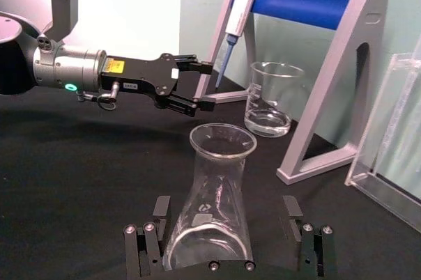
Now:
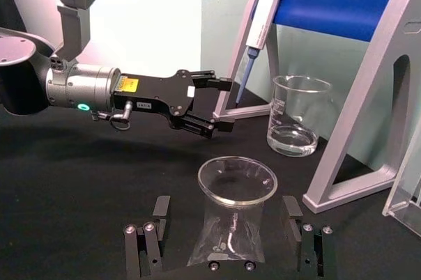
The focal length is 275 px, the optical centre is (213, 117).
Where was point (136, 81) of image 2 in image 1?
[122, 63]
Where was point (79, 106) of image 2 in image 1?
[67, 87]
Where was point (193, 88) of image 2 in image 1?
[177, 70]
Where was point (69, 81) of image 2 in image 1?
[57, 61]
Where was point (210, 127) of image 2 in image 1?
[194, 105]
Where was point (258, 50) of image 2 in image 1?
[237, 37]
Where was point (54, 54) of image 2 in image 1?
[42, 34]
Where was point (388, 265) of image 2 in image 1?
[348, 224]
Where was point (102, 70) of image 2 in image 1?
[89, 51]
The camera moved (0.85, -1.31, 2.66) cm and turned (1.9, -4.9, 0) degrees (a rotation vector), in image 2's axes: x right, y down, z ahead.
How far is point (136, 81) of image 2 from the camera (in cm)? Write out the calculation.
Same point in image 1: (122, 63)
Lens distortion: small
With the camera's turn undone = (122, 63) rotated by (-1.9, 4.9, 0) degrees = (148, 74)
Disparity in x = 148 - 136 = 12 px
Pixels from centre = 148 - 213 = -65 px
Depth = (focal length · move right - pixels from centre · move ahead) / disparity = (275 · 0.85 - (-65) · 2.66) / 12 = (233.75 - (-172.9)) / 12 = 406.65 / 12 = 33.9 cm
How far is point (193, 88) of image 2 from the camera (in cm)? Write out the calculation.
Same point in image 1: (177, 70)
Lens distortion: small
With the camera's turn undone = (177, 70) rotated by (-1.9, 4.9, 0) degrees = (201, 80)
Disparity in x = 201 - 193 = 8 px, too small to triangulate
Depth by eye ≈ 34.8 cm
